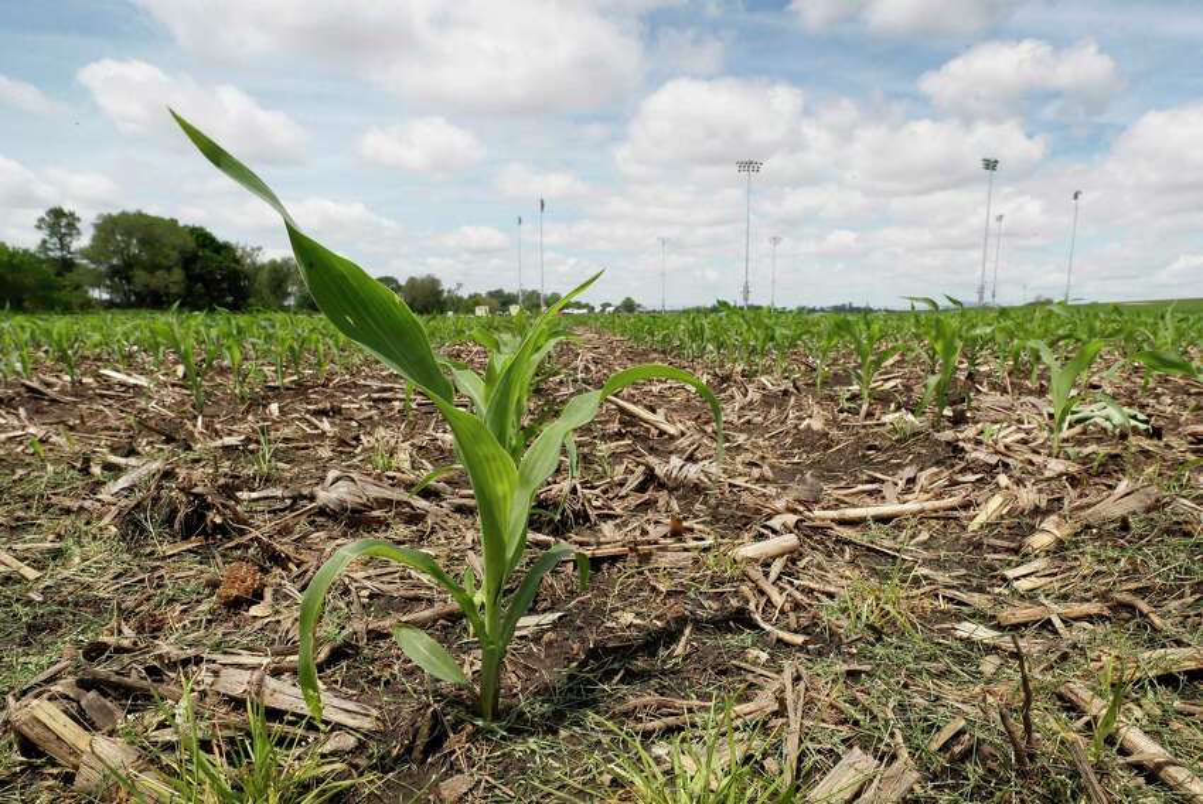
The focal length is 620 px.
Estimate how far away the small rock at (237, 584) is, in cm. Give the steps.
Edge pixels: (217, 584), (265, 584)
Physical span ~ 13.3 cm
Span in pixels = 265 - 217 = 48 px
Distance from the camera = focal length * physical span / span in pixels = 620 * 13.3 / 48 = 171.8 cm
